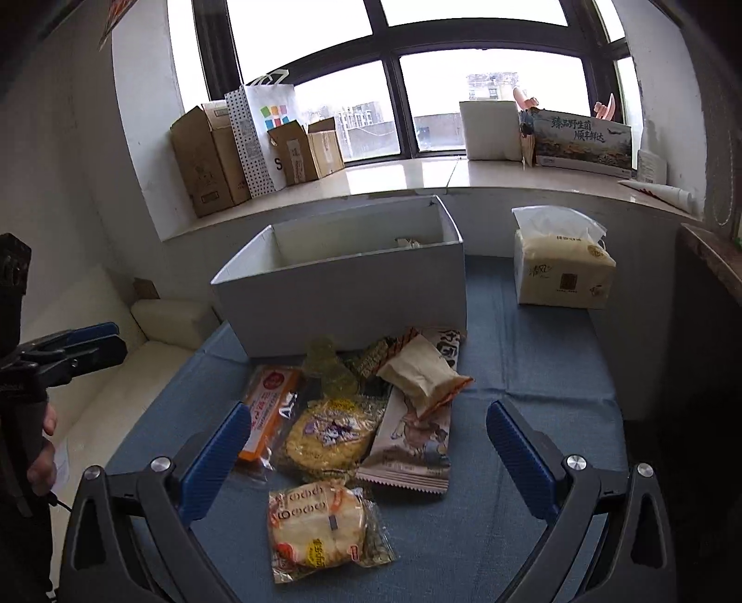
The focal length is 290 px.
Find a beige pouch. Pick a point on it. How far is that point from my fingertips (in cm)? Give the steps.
Where the fingertips would meet: pixel (368, 400), depth ~ 12.9 cm
Beige pouch: pixel (419, 375), depth ~ 23.6 cm
Forward = object depth - fingertip depth = 23.6 - 12.9 = 10.7 cm
Right of the fingertips ~ 4.4 cm
Down from the fingertips ~ 0.9 cm
Total distance = sqrt(forward**2 + right**2 + down**2) = sqrt(10.7**2 + 4.4**2 + 0.9**2) = 11.6 cm
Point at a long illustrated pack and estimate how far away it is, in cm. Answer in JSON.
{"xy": [414, 440], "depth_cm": 20.9}
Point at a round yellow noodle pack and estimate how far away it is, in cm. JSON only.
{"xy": [331, 434], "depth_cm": 23.1}
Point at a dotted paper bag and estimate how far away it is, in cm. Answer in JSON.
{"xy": [260, 134], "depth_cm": 71.9}
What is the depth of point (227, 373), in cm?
35.8
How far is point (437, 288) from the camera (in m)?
0.283
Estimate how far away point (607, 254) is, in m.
0.265
